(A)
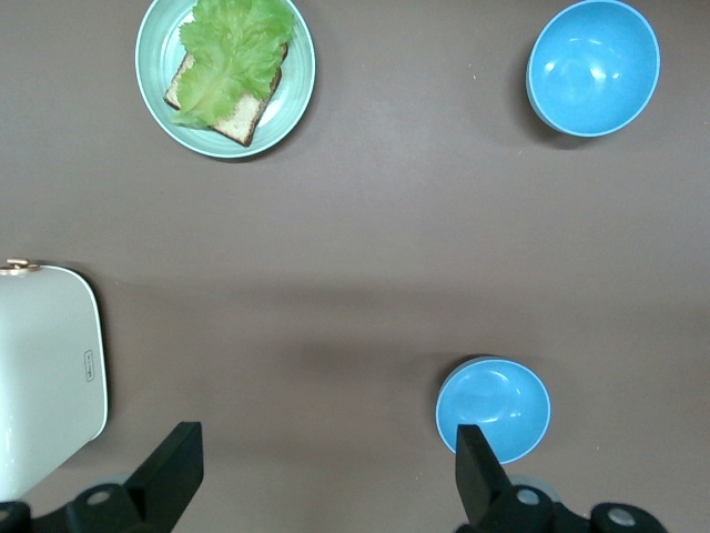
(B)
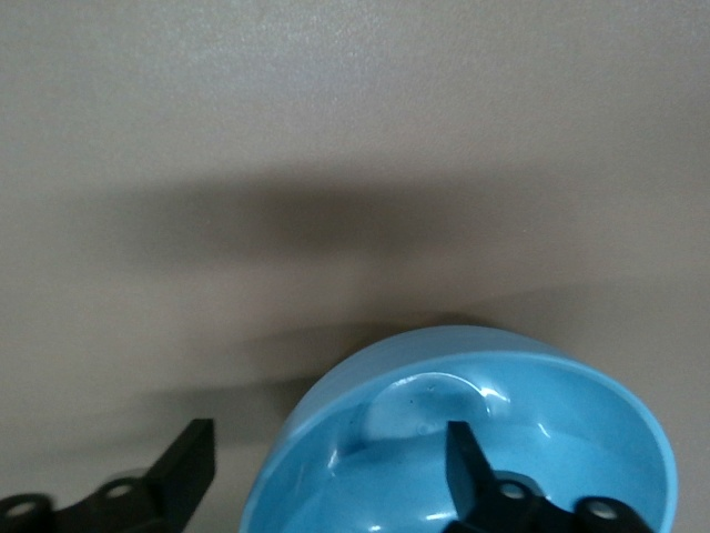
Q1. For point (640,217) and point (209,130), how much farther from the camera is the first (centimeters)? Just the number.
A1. 2.3

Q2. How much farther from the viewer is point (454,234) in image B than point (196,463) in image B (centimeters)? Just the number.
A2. 2.1

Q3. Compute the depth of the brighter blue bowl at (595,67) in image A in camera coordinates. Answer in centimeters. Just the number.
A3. 48.0

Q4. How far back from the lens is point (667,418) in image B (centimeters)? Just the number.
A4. 19.5

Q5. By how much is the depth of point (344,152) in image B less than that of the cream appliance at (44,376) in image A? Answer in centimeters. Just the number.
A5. 29.5

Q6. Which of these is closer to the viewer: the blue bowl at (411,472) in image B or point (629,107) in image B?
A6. point (629,107) in image B

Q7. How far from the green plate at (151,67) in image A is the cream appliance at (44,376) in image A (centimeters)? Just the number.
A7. 35.6

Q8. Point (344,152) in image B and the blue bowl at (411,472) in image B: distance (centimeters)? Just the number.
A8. 13.0

